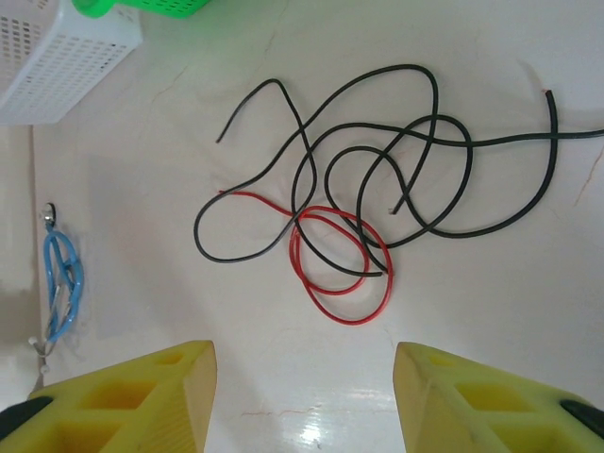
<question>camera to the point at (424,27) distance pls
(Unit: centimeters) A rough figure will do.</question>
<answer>24</answer>
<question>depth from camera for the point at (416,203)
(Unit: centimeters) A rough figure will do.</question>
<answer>24</answer>
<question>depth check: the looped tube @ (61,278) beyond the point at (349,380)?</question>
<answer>yes</answer>
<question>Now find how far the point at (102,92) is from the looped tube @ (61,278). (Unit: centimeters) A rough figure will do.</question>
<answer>30</answer>
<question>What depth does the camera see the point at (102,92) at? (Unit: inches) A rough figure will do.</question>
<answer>20</answer>
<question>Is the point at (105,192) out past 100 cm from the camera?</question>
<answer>no</answer>
